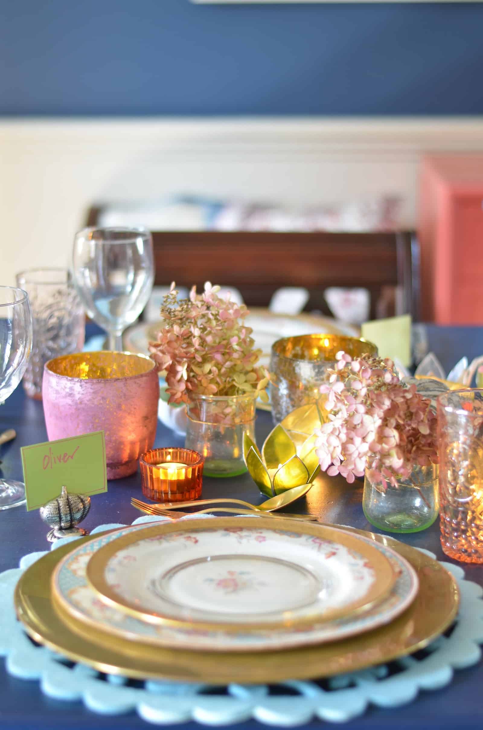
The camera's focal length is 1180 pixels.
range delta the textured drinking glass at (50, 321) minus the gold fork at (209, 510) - 39.4 centimetres.
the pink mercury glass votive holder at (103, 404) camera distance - 111.1 centimetres.
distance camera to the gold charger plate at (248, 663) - 78.3 centimetres.
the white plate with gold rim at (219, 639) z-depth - 79.0 centimetres.
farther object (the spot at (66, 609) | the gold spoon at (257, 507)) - The gold spoon at (257, 507).
